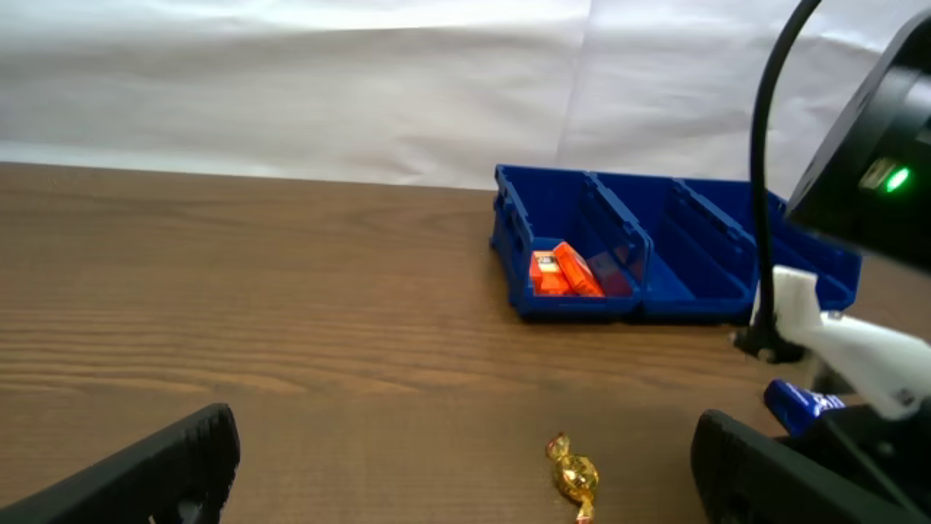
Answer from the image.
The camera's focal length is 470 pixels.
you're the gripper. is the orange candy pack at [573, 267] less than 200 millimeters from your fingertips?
No.
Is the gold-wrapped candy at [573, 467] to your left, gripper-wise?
No.
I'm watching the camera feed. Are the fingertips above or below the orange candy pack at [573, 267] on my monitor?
Below.
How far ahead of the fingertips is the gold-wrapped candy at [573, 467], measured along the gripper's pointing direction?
Approx. 4.9 inches.
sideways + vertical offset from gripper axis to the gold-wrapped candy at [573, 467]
Right 2.4 inches; down 6.0 inches.
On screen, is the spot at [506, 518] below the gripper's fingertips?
Yes.
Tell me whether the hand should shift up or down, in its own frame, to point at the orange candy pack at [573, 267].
Down.
